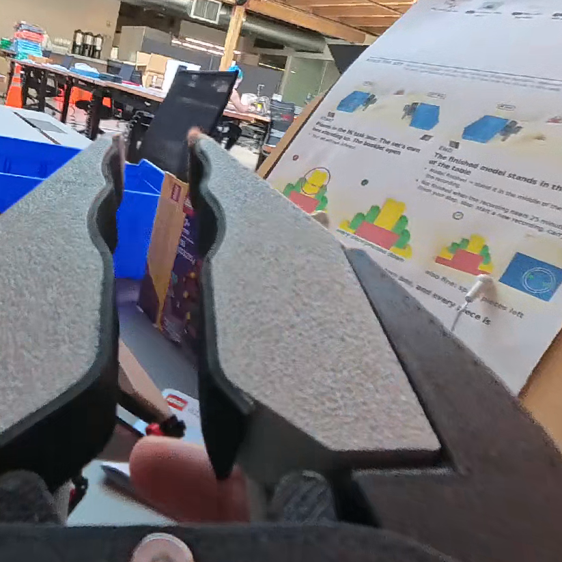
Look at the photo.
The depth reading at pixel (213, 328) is 3.2 inches.
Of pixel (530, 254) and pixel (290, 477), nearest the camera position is pixel (290, 477).
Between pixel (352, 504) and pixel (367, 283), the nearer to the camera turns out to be pixel (352, 504).
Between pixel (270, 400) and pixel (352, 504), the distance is 0.5 inches.
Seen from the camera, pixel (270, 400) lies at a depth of 2.9 inches.
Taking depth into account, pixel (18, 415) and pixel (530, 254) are 15.3 inches apart.
